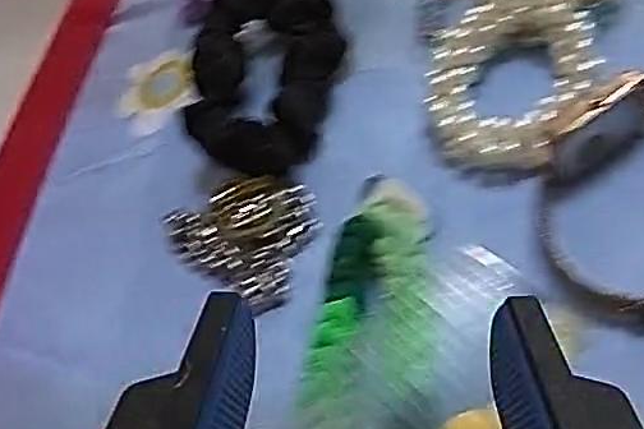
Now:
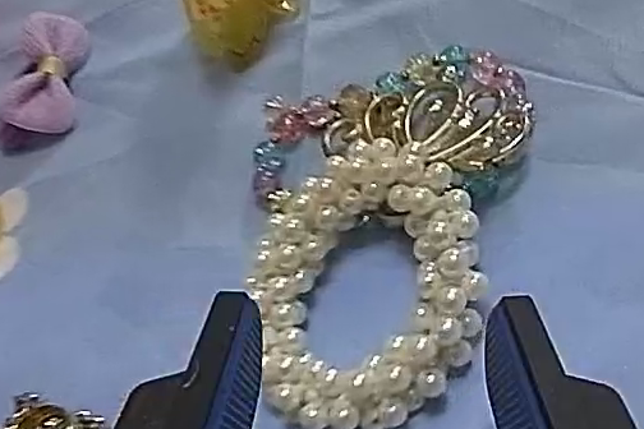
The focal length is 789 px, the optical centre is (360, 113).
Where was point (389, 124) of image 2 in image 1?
out of view
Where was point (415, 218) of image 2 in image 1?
[553, 30]
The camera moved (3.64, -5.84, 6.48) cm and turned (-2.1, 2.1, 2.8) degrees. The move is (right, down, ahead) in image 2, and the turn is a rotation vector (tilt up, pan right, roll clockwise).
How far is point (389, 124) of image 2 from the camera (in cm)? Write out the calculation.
Same point in image 1: out of view, so can't triangulate
Depth ≈ 18.9 cm
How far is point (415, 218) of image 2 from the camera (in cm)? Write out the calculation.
Same point in image 1: (553, 30)
Lens distortion: small
Without the rotation = (553, 30) rotated by (2.1, -2.1, -2.8) degrees = (518, -7)
Parallax in y = -7 - 218 = -225 px
Pixels from centre = -7 - 113 = -120 px
Depth = (focal length · move down - pixels from centre · move ahead) / parallax = (789 · (-5.84) - (-120) · 6.48) / (-225) = (-4607.76 - (-777.6)) / (-225) = -3830.16 / (-225) = 17.0 cm
